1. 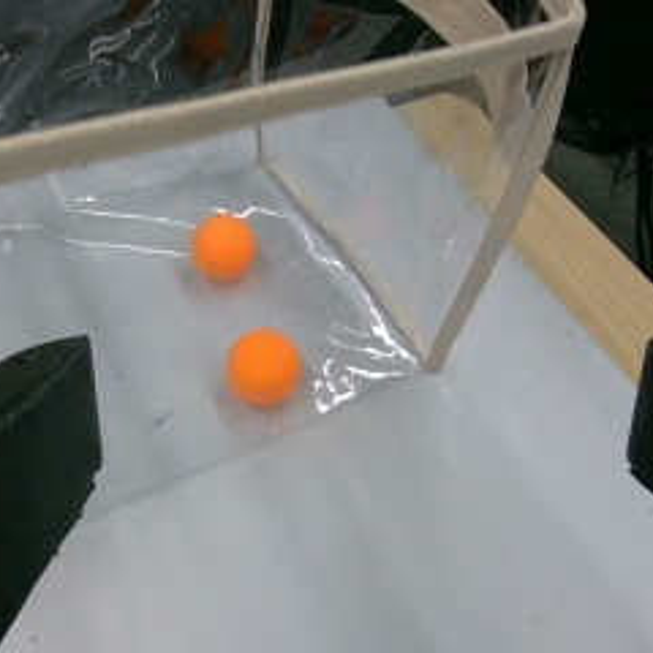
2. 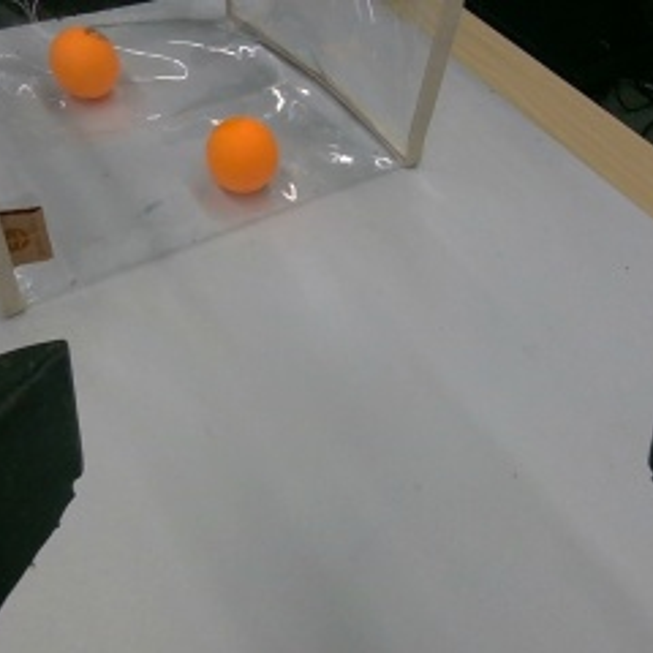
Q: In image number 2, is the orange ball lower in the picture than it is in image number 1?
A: No
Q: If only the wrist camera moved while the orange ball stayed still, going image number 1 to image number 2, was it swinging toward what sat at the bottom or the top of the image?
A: The bottom
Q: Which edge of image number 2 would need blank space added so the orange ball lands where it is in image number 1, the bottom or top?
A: Top
